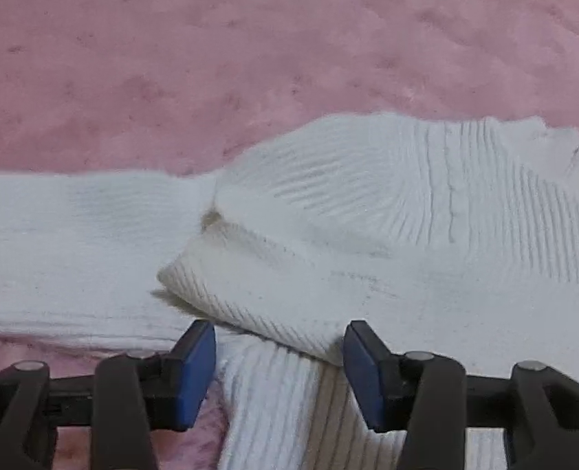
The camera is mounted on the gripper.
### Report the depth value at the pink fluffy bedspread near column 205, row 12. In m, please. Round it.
It's roughly 0.42 metres from the lens.

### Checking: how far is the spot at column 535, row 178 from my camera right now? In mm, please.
The depth is 262 millimetres.

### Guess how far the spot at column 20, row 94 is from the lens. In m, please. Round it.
Around 0.29 metres.

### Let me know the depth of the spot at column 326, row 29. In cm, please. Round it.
About 42 centimetres.

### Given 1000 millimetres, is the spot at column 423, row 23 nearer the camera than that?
yes

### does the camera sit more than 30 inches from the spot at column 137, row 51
no

